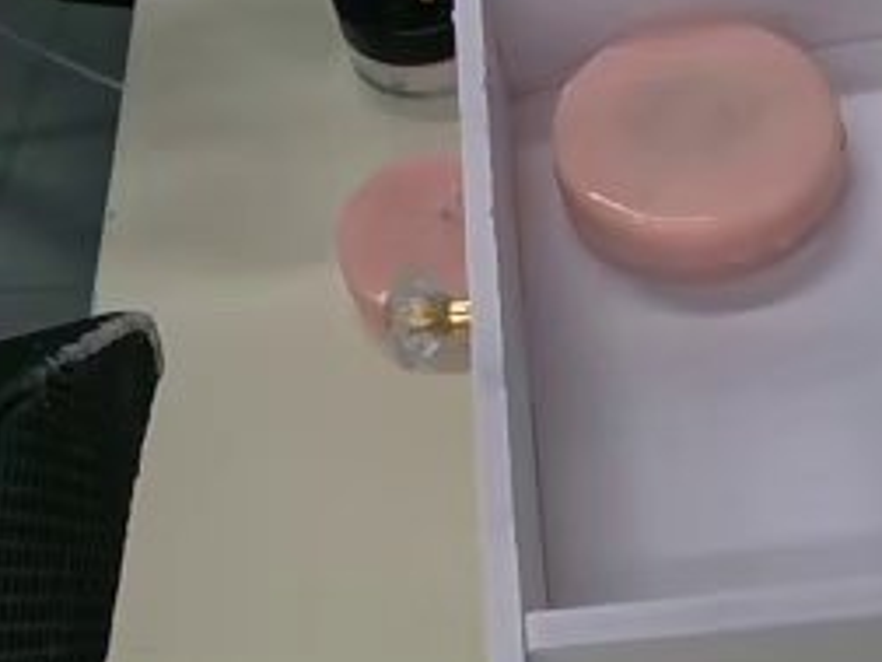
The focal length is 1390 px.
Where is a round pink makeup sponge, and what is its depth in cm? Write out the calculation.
Position in the image: (698, 131)
Endpoints: (554, 150), (845, 150)
Apparent size = 845 - 554 = 291 px
Physical size ≈ 5.2 cm
Distance from the camera = focal length * physical size / apparent size = 1390 * 5.2 / 291 = 24.8 cm
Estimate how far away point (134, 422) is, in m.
0.092
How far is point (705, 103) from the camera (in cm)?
25.8
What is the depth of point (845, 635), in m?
0.178
